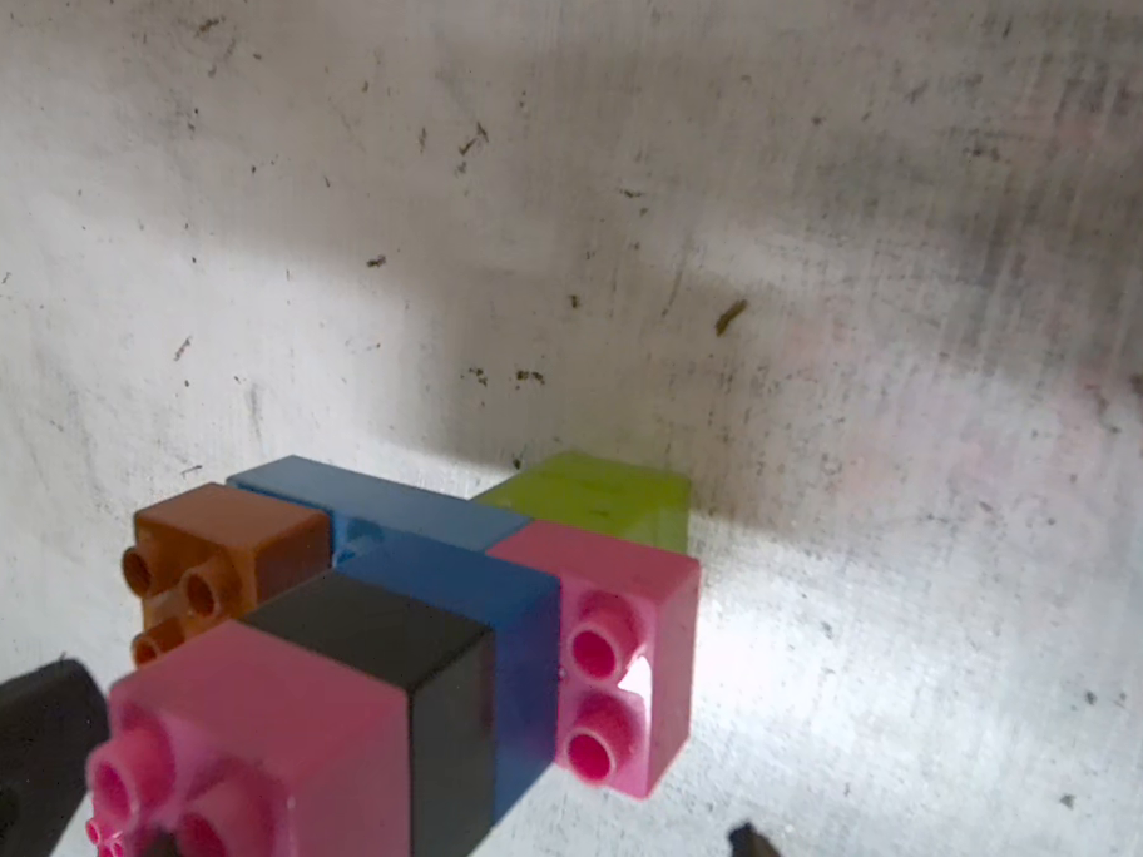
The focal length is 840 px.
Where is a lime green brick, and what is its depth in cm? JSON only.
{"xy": [590, 494], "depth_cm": 17.3}
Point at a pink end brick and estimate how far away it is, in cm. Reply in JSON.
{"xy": [633, 588], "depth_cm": 13.3}
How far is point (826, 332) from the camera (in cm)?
15.5
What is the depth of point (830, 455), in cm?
15.9
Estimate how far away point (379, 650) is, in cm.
11.5
